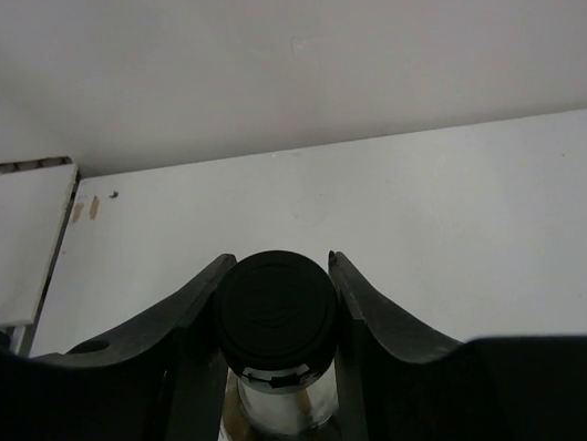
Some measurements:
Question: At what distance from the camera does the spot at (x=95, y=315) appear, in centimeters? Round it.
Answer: ~39cm.

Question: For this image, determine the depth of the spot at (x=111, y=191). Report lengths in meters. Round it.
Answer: ~0.47m.

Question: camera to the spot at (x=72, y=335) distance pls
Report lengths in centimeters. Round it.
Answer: ~38cm.

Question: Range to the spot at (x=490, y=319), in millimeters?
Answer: ~341mm.

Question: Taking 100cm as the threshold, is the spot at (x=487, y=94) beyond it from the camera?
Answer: No.

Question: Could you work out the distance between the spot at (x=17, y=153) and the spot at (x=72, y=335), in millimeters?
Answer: ~238mm.

